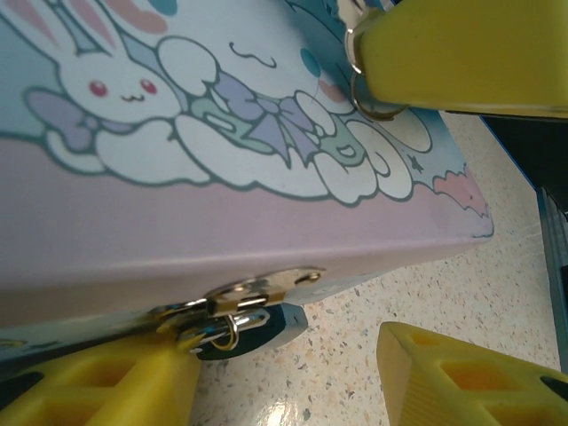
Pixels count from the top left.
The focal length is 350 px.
Point column 345, row 180 lies at roughly 6.2 centimeters from the camera.
Point column 544, row 326 lies at roughly 29.9 centimeters from the camera.
Point column 462, row 189 lies at roughly 9.5 centimeters from the camera.
Point column 226, row 224 lies at roughly 4.3 centimeters from the camera.
Point column 392, row 159 lies at roughly 7.8 centimeters from the camera.
